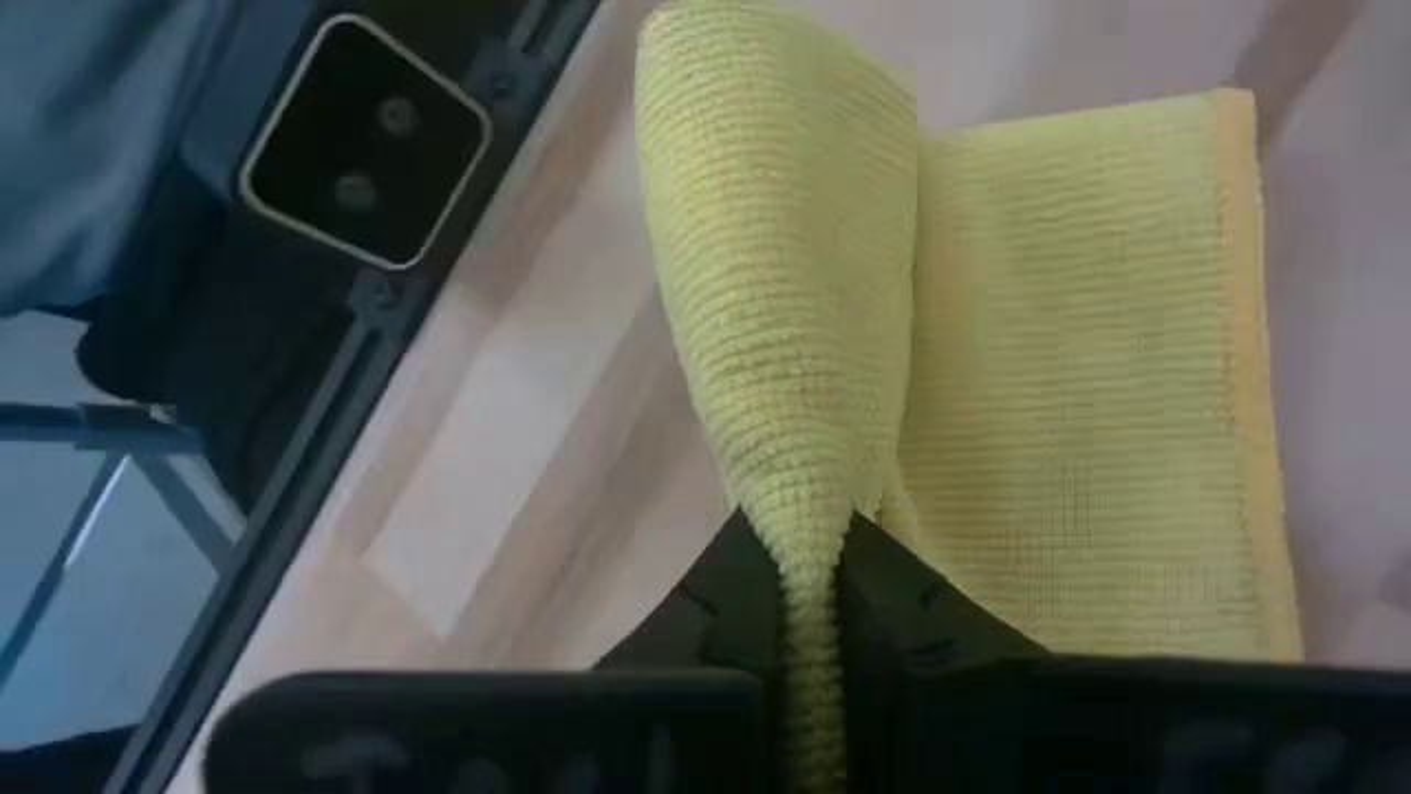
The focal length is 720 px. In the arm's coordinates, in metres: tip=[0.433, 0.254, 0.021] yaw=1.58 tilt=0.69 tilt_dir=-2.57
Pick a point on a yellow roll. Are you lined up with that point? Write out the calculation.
Yellow roll: at (805, 519)
Spot straight below the gripper: (822, 528)
Gap right in the image ~ 0.011 m (measured parallel to the ground, though from here the point appears left of the landing spot)
Gap up in the image ~ -0.001 m
Image right, in the arm's axes = (cos(yaw), sin(yaw)) = (cos(1.58), sin(1.58)) = (-0.009, 1.000)
Image up, in the arm's axes = (-sin(yaw), cos(yaw)) = (-1.000, -0.009)
Move = gap right * image right + gap up * image up = 0.011 * (-0.009, 1.000) + (-0.001) * (-1.000, -0.009) = (0.001, 0.011) m
Target = tip + move = (0.433, 0.254) + (0.001, 0.011) = (0.434, 0.265) m
Length of the move = sqrt(0.001**2 + 0.011**2) = 0.011 m
Lined up (within 0.02 m)? 0.011 < 0.02, so yes
